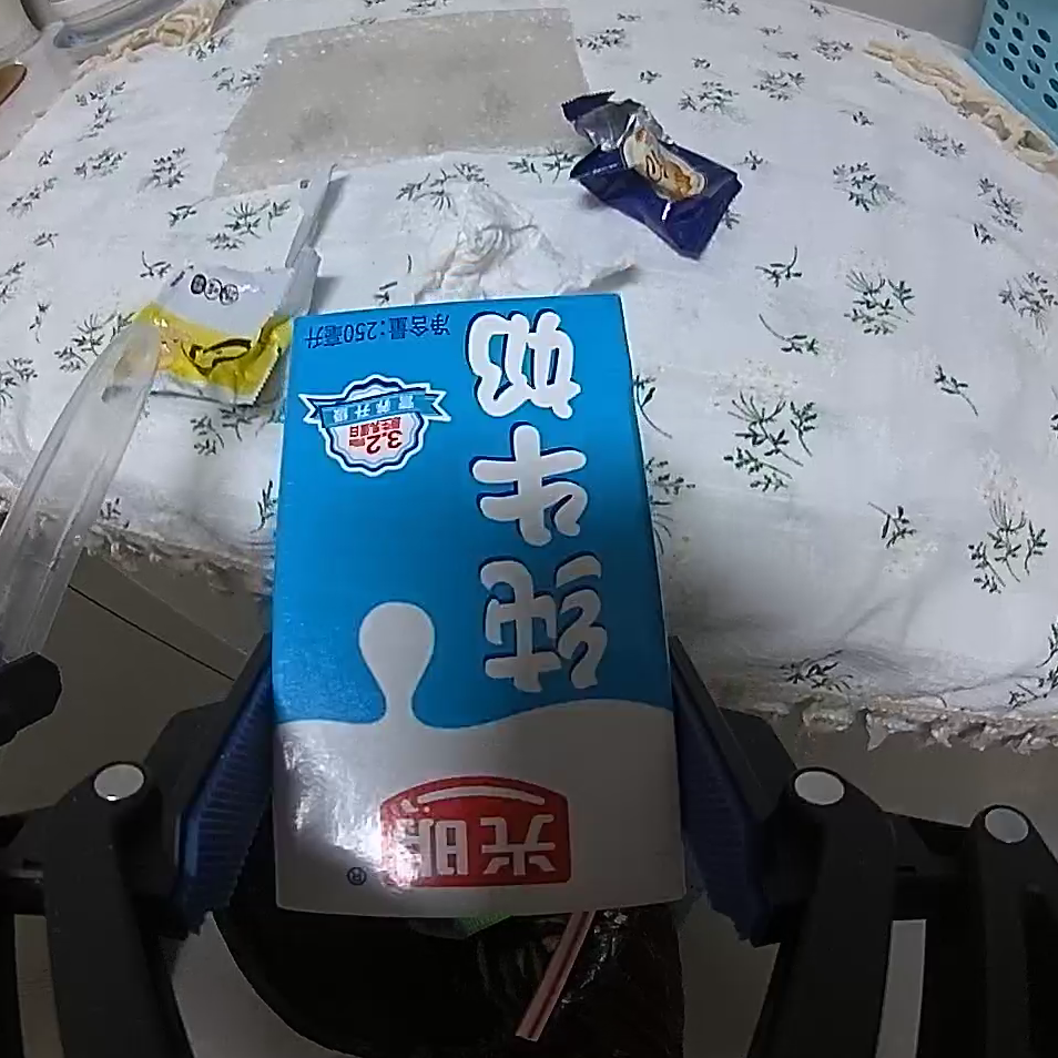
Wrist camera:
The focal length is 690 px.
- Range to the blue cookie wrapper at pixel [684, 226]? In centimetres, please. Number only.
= 28
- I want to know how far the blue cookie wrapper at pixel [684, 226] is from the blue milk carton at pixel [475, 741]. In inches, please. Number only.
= 10
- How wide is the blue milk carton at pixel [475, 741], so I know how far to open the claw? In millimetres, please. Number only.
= 62
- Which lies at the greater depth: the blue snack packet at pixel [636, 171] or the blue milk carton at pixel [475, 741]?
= blue snack packet
